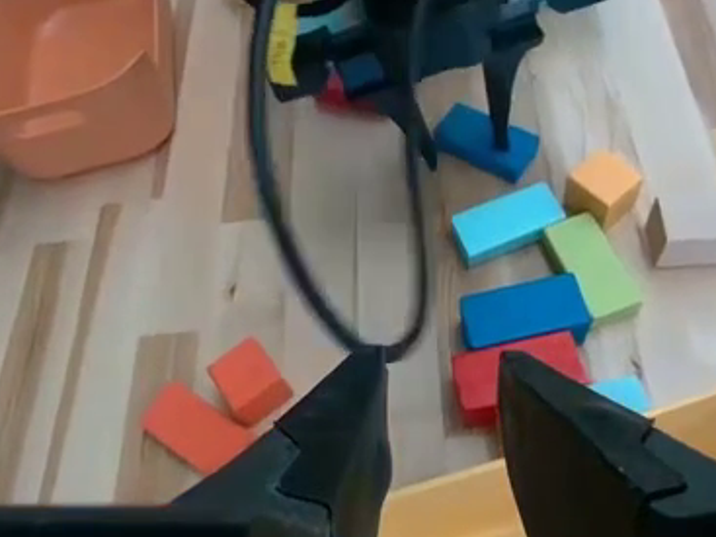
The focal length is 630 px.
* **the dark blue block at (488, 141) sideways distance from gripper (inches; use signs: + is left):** -2.1
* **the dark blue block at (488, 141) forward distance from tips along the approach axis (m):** 0.293
